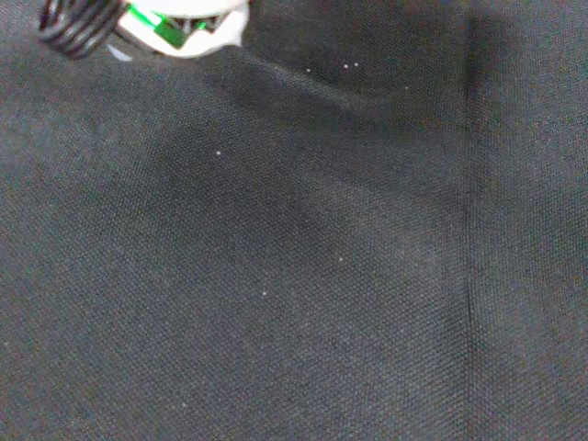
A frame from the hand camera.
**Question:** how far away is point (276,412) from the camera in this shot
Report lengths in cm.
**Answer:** approx. 10.7 cm

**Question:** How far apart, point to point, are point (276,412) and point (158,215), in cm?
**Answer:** approx. 4.9 cm

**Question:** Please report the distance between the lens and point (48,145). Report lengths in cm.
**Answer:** approx. 12.9 cm

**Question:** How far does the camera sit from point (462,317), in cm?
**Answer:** approx. 11.9 cm

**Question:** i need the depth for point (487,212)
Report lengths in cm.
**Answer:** approx. 13.2 cm

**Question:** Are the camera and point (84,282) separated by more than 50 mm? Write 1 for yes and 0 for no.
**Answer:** 1

